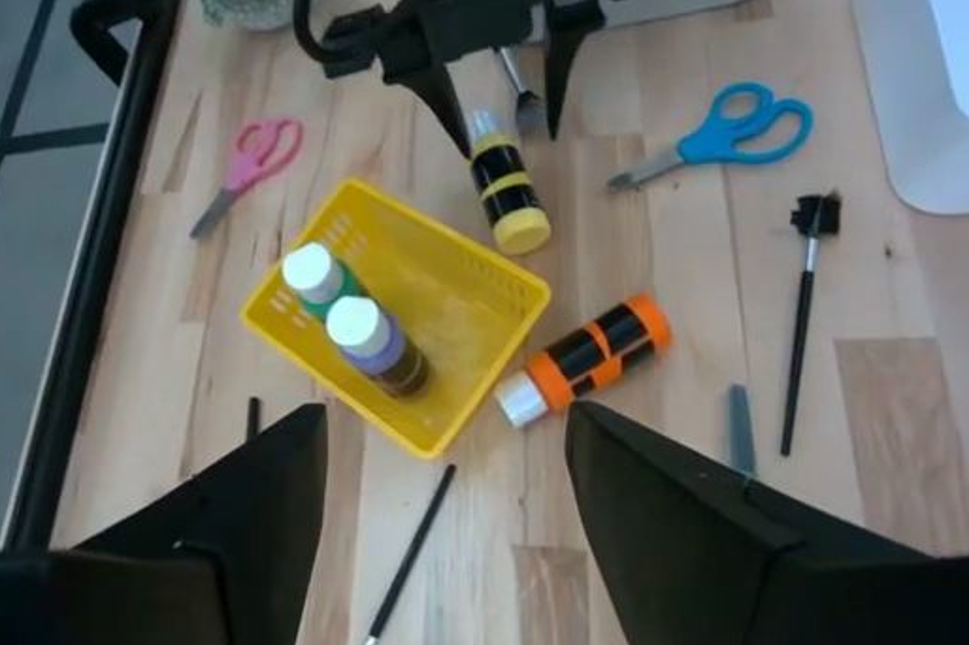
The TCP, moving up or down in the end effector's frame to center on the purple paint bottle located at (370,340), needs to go 5.0 centimeters down.
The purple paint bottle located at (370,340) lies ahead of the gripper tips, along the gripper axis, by 17.7 centimeters.
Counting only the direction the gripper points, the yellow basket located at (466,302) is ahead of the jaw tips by 27.6 centimeters.
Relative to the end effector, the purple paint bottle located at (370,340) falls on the left.
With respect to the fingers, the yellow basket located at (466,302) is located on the right.
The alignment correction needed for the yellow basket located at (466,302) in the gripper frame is 3.0 centimeters right and 6.2 centimeters down.
